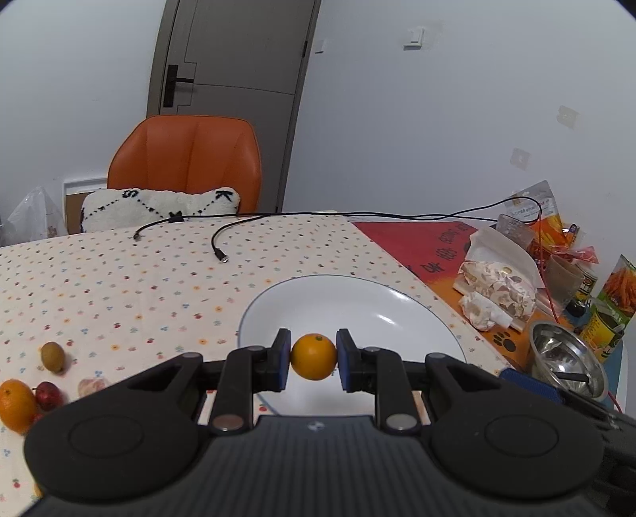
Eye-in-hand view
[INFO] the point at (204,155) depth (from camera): 786 mm.
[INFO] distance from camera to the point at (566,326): 394 mm.
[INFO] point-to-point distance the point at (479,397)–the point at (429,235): 619 mm.
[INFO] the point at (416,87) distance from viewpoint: 904 mm.
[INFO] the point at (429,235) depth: 635 mm.
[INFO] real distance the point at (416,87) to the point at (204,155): 784 mm.
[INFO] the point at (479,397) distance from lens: 63 mm.
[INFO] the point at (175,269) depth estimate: 345 mm.
